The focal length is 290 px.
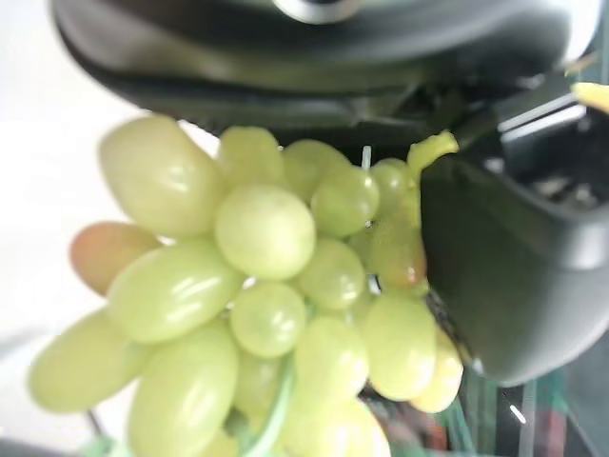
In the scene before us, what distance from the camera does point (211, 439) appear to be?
0.187 feet

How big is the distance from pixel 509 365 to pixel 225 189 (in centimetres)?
7.6

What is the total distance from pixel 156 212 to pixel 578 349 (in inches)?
3.72

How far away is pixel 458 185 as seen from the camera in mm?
56

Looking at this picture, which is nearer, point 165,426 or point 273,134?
point 165,426

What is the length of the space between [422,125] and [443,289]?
0.040 metres

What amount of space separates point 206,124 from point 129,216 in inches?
1.05

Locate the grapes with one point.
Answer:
(275,306)

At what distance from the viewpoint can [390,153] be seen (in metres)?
0.088

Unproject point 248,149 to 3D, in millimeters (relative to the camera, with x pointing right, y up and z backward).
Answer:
(-16, 20, -66)

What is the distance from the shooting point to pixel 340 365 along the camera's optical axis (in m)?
0.062

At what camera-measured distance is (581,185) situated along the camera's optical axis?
48mm

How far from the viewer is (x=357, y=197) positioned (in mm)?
69

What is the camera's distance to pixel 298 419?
6.3 centimetres

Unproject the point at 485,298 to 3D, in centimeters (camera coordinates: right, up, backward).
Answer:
(3.6, -1.4, -6.3)

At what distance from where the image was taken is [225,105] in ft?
0.208
